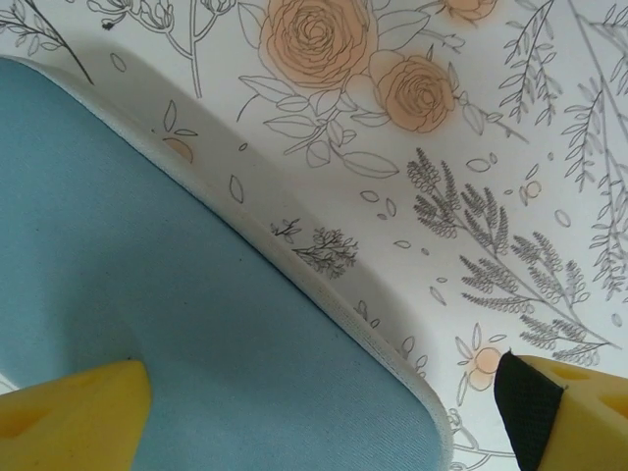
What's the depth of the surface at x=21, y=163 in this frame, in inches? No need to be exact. 4 inches
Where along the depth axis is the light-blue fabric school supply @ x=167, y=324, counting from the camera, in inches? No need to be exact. 4 inches
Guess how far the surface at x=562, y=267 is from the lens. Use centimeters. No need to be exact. 15 centimeters
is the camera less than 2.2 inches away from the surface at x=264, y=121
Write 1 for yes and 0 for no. 0
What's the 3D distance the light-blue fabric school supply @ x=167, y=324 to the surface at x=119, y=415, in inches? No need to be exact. 1 inch
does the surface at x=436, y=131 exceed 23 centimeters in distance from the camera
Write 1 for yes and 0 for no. 0
